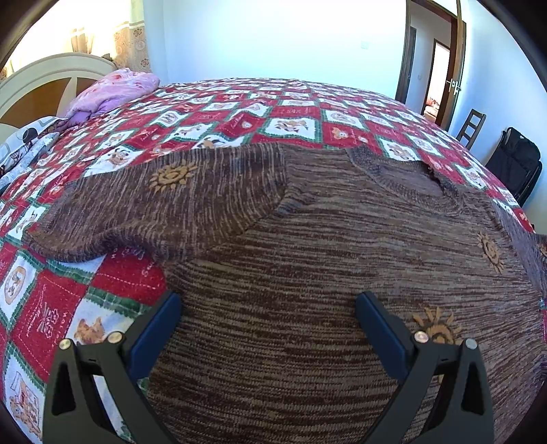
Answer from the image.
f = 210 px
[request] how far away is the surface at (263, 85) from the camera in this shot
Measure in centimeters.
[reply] Estimated at 62.3 centimeters.
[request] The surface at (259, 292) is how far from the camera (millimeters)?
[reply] 104 millimeters from the camera.
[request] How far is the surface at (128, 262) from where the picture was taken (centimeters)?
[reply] Roughly 12.2 centimeters from the viewpoint.
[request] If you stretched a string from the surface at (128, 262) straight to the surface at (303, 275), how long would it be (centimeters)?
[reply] About 11.6 centimeters.
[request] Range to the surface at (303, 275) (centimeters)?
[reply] I'd say 11.1 centimeters.
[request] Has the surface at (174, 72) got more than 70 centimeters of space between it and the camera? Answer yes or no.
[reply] yes
